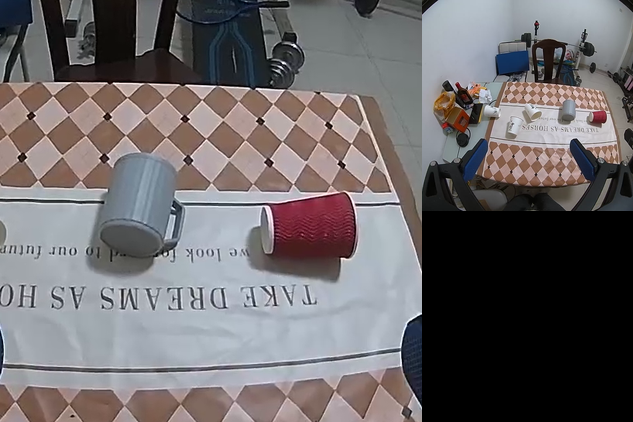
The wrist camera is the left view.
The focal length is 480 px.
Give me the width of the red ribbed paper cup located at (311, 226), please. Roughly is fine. 8 cm
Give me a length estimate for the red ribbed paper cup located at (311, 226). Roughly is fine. 12 cm
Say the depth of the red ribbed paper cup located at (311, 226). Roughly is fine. 55 cm
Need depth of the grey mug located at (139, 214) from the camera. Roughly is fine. 52 cm
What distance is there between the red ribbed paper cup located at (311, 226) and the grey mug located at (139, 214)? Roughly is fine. 20 cm
